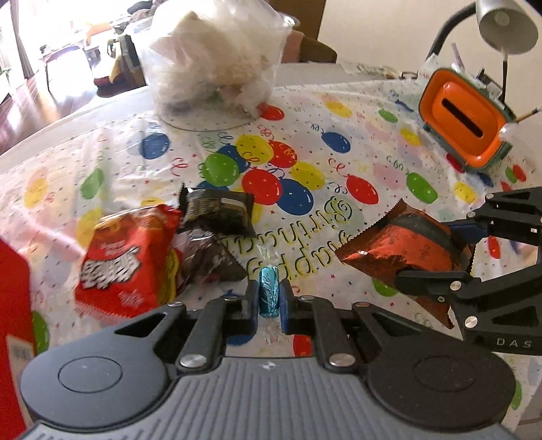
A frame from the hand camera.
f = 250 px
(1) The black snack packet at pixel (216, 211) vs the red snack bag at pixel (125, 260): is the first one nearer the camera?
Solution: no
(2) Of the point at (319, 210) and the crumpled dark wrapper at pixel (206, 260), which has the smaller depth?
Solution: the crumpled dark wrapper at pixel (206, 260)
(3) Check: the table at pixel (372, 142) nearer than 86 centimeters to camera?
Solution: yes
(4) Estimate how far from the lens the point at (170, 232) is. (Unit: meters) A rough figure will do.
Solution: 0.19 meters
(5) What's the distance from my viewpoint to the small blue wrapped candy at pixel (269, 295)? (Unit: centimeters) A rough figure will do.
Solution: 13 centimeters
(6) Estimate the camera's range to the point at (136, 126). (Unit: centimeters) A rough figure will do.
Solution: 32 centimeters
